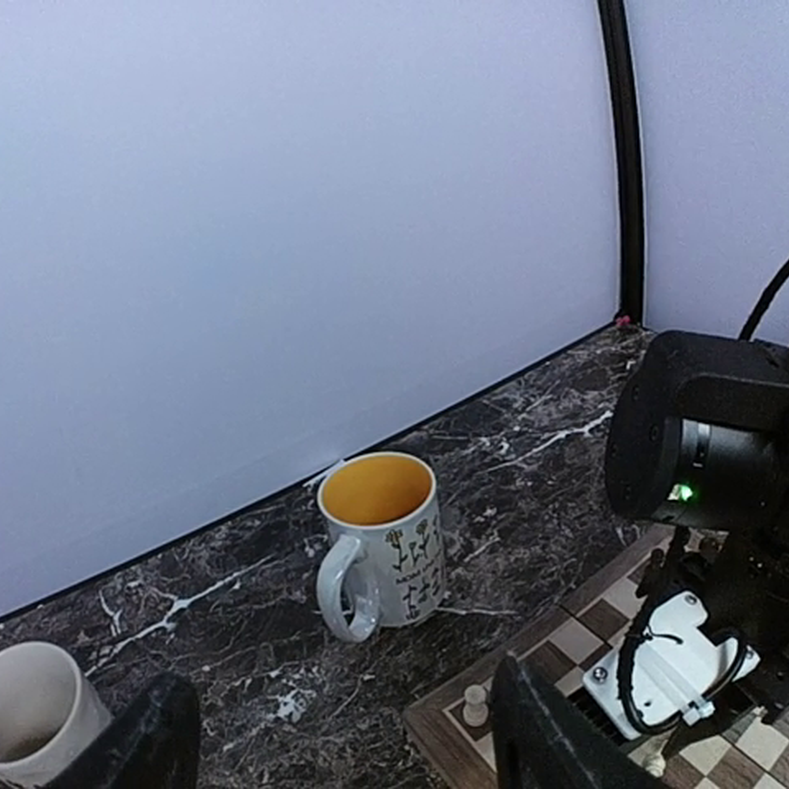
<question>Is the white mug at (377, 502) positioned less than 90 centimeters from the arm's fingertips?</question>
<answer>yes</answer>
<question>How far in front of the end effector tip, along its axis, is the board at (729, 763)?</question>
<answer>The fingertips would come level with the board at (729, 763) after a forward move of 6.1 centimeters.</answer>
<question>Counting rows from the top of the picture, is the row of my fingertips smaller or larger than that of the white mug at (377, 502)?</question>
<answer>The row number is larger for the fingertips.</answer>
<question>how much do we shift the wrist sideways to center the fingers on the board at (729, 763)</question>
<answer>Seen from the wrist camera, the board at (729, 763) is offset from the fingertips by 23.7 centimeters to the right.</answer>
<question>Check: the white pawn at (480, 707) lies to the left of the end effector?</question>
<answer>no</answer>
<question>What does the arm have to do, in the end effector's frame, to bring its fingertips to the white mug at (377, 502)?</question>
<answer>The fingertips will meet the white mug at (377, 502) after a gripper-frame move of 3.1 centimeters to the right, 17.0 centimeters down and 31.0 centimeters forward.</answer>
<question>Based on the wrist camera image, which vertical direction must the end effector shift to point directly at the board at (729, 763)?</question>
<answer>For the jaws to point directly at the board at (729, 763), the camera frame direction is down.</answer>
